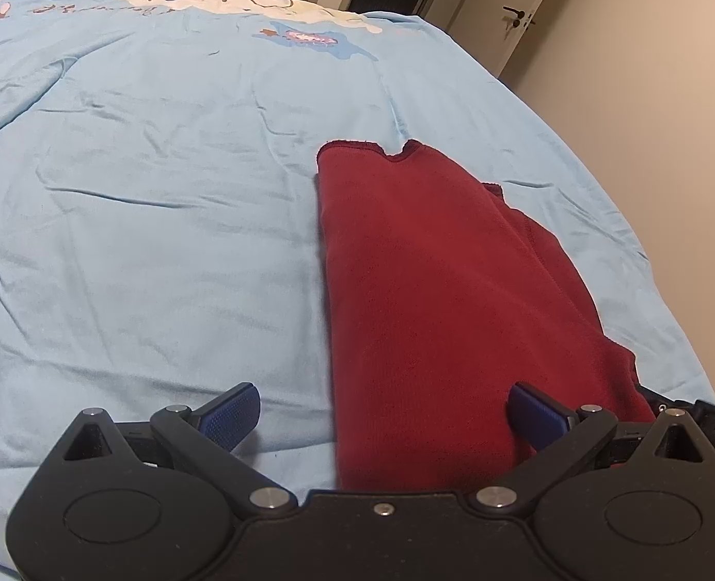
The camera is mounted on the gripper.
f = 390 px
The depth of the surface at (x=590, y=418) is 8.5 cm.
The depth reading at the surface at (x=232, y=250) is 22.4 cm.
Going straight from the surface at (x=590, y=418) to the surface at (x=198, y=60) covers 54.6 cm.
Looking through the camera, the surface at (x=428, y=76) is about 68.3 cm away.
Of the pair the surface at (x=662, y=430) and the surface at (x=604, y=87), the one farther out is the surface at (x=604, y=87).
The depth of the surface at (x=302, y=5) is 106.1 cm.
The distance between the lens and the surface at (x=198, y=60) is 41.3 cm.
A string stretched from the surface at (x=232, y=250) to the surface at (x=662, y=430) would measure 22.4 cm.
